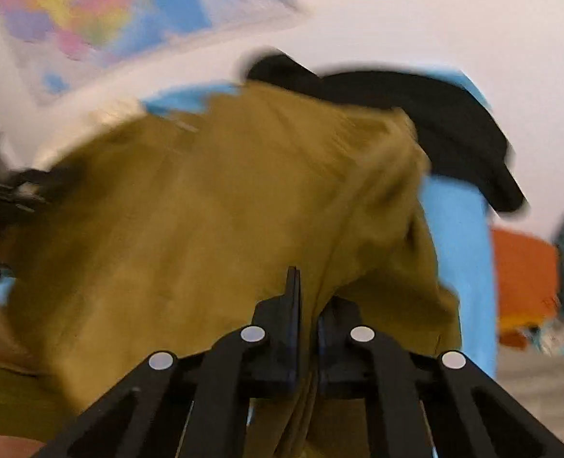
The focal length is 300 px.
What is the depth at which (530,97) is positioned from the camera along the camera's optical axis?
27.5 cm

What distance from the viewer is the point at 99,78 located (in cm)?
52.9

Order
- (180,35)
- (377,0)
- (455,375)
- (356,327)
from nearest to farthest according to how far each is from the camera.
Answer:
(455,375)
(356,327)
(377,0)
(180,35)

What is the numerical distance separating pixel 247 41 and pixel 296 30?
0.275 feet

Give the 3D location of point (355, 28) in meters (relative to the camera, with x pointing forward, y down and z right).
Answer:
(0.315, -0.266, 0.094)

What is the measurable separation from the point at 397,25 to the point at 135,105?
50.2cm

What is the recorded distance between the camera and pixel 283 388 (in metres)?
0.069

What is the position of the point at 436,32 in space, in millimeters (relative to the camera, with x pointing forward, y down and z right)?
(274, -250, 195)

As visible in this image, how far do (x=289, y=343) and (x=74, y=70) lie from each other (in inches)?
31.86

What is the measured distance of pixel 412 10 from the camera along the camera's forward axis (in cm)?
26.3

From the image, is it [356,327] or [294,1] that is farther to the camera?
[294,1]

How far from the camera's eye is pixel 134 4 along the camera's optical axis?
35.4 cm

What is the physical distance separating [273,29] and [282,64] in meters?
0.068

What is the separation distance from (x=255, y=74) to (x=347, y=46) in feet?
0.445

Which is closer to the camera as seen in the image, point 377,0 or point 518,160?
point 377,0

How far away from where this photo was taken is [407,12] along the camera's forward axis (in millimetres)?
269

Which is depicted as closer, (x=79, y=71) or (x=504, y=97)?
(x=504, y=97)

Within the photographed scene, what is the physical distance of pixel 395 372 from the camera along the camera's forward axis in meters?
0.062

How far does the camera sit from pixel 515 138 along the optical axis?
1.115 ft

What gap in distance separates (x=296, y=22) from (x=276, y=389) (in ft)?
1.386

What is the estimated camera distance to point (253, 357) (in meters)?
0.075

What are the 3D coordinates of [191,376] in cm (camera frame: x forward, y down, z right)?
(7.0, 4.0, -2.5)

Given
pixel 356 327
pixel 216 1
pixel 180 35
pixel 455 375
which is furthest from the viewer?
pixel 180 35
